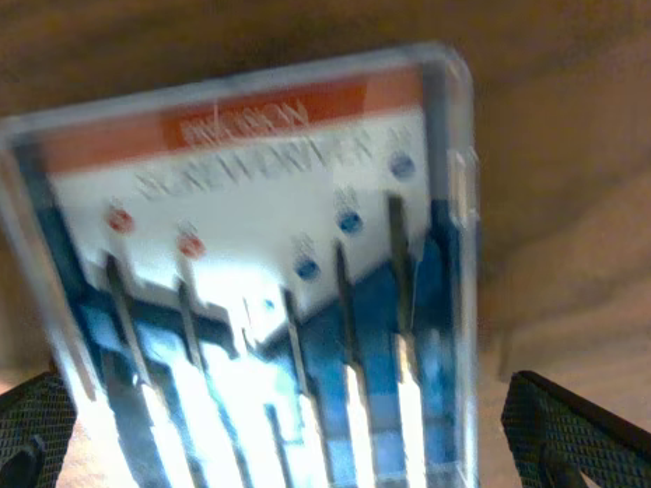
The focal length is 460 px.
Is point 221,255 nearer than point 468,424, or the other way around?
point 221,255

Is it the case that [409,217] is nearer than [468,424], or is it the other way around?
[409,217]

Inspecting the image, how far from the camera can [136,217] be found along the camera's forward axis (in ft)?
0.251

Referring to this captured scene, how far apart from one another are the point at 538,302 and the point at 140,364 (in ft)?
0.274

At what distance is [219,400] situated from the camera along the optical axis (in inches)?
3.59

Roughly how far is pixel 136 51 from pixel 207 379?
0.203ft

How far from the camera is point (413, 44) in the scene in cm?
7.8

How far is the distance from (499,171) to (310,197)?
37 millimetres

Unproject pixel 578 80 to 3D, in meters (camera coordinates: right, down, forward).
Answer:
(0.045, -0.029, 0.084)

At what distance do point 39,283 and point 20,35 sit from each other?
0.140 feet

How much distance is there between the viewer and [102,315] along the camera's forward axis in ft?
0.269

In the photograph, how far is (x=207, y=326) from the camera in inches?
3.35

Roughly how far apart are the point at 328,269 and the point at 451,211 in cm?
2.5

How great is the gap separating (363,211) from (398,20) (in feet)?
0.106

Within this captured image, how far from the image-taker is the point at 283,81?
0.074m

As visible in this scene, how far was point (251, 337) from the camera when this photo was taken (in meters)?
0.087

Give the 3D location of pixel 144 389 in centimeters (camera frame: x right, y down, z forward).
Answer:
(-3.6, 2.9, 8.9)

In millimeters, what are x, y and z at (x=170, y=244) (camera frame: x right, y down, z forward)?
(-28, 0, 79)

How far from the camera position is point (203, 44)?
7.3 cm

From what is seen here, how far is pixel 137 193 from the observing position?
0.075 m

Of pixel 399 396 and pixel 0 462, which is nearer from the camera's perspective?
pixel 0 462
